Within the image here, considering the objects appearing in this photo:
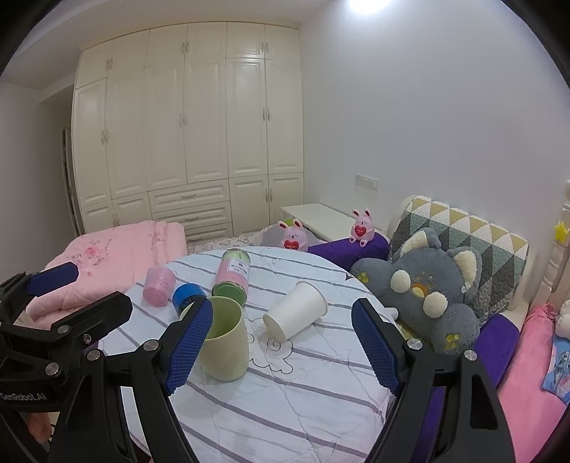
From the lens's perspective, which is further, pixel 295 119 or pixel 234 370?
pixel 295 119

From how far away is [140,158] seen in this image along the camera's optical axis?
158.0 cm

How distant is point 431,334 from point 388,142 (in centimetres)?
108.8

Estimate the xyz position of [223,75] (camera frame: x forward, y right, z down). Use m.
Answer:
(1.550, -0.529, -1.567)

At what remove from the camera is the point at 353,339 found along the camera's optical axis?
310 millimetres

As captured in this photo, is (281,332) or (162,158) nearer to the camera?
(281,332)

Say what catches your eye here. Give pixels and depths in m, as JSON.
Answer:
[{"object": "green cup", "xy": [223, 342], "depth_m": 0.210}]

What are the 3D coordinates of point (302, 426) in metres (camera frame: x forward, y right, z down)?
(0.185, 0.025, 0.208)

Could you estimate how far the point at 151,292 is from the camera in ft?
1.22

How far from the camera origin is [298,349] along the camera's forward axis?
0.30m

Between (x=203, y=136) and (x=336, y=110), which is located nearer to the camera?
(x=336, y=110)

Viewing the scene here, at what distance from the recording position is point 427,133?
0.85 m

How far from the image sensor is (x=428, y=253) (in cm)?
69.7

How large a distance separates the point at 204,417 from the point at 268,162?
6.954ft

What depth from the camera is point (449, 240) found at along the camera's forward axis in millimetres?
698

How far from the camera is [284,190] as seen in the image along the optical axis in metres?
2.23

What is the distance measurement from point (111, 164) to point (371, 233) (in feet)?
7.00
